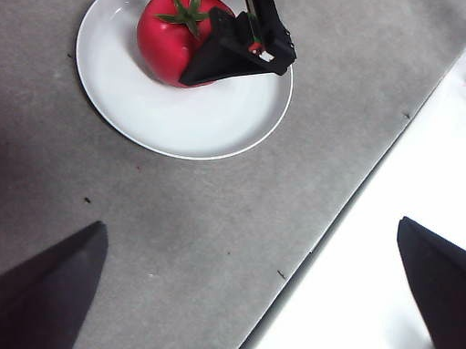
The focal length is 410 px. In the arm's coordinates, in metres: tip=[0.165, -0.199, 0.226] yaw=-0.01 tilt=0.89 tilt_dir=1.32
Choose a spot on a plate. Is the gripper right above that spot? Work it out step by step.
Plate: pixel (165, 125)
Spot straight below the gripper: (176, 303)
Offset right in the image ≈ -0.022 m
Offset up in the image ≈ 0.134 m
Image right, in the arm's axes = (cos(yaw), sin(yaw)) = (cos(-0.01), sin(-0.01)) = (1.000, -0.010)
Image up, in the arm's axes = (-sin(yaw), cos(yaw)) = (0.010, 1.000)
Move = offset right · image right + offset up · image up = -0.022 · (1.000, -0.010) + 0.134 · (0.010, 1.000) = (-0.021, 0.134) m
Goal = tip + move = (0.165, -0.199) + (-0.021, 0.134) = (0.144, -0.065) m
Distance to move = √((-0.021)² + 0.134²) = 0.136 m
Lined up (within 0.02 m)? 0.136 ≥ 0.02, so no
